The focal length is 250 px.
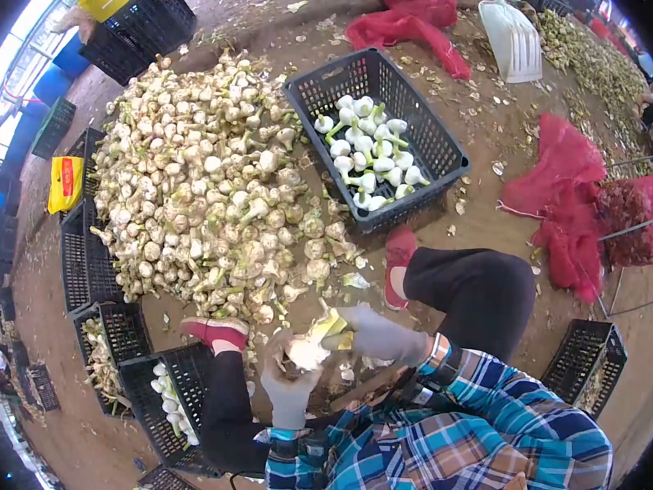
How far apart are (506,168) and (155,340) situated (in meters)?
1.506

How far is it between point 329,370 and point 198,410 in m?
0.434

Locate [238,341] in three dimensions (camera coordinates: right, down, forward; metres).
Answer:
(-0.268, 0.294, 0.696)

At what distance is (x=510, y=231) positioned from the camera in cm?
68.0

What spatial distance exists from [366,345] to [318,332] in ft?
0.225

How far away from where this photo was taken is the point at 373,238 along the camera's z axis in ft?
2.383

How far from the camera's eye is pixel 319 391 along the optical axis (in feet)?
2.231

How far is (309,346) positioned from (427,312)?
1.630 feet

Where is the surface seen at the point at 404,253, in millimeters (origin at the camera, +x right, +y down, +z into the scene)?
(205, 21, 636)

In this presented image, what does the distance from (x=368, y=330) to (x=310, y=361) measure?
0.088 metres

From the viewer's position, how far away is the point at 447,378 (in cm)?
29.1

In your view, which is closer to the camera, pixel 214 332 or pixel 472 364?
pixel 472 364

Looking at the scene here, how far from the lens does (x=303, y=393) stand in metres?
0.309

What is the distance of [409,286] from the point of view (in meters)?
0.560

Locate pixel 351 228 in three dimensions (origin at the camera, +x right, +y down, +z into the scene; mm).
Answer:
(73, -47, 733)

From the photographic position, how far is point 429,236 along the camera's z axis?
71.1cm

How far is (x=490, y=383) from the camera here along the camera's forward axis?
26.1cm

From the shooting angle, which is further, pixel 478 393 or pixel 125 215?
pixel 125 215

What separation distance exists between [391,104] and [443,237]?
44.9cm

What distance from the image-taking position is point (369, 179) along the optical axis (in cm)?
68.1
